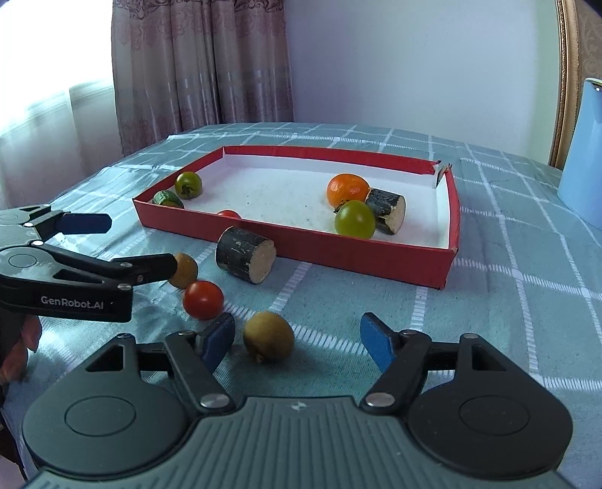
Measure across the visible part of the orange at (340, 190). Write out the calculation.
Physical size ~ 4.2 cm
Edge pixels: (326, 194), (367, 184)
Size in the image = sqrt((367 - 326)**2 + (194 - 184)**2) = 42 px
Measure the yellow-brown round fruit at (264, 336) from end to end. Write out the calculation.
Physical size ~ 2.8 cm
Edge pixels: (243, 338), (294, 334)
Size in the image = sqrt((294 - 243)**2 + (338 - 334)**2) = 51 px
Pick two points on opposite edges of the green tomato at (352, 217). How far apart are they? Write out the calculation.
Physical size ~ 3.3 cm
Edge pixels: (336, 215), (375, 222)
Size in the image = sqrt((375 - 336)**2 + (222 - 215)**2) = 40 px
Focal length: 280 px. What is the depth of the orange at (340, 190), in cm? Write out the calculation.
Distance = focal length * physical size / size in the image = 280 * 4.2 / 42 = 28.0 cm
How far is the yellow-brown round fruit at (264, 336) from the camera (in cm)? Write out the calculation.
Distance = focal length * physical size / size in the image = 280 * 2.8 / 51 = 15.4 cm
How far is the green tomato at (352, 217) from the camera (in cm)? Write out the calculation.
Distance = focal length * physical size / size in the image = 280 * 3.3 / 40 = 23.1 cm
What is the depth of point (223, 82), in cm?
99.0
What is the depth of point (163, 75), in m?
0.808
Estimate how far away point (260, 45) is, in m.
1.059
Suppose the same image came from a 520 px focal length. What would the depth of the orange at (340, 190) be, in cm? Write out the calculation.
Distance = focal length * physical size / size in the image = 520 * 4.2 / 42 = 52.0 cm
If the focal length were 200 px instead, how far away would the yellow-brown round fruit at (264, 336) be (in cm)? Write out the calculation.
Distance = focal length * physical size / size in the image = 200 * 2.8 / 51 = 11.0 cm
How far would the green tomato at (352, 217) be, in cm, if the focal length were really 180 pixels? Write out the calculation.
Distance = focal length * physical size / size in the image = 180 * 3.3 / 40 = 14.8 cm
